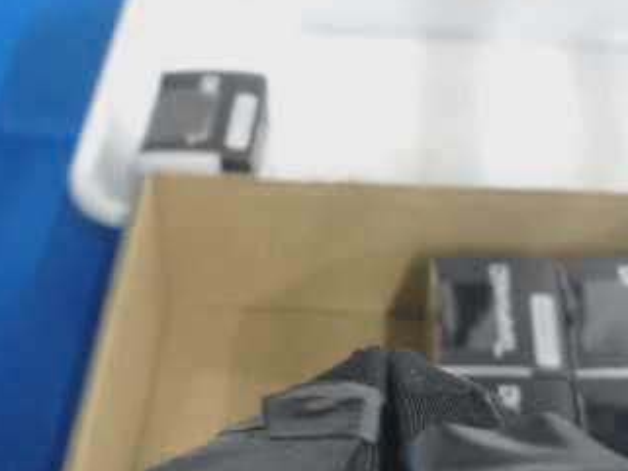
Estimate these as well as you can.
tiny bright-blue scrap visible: No.
estimated 3D distance, point (427,165) to point (511,79): 8.3 centimeters.
the tray at (447,65) camera depth: 63.1 centimeters.
point (98,92) distance to camera: 55.4 centimeters.
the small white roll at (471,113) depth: Not in frame.
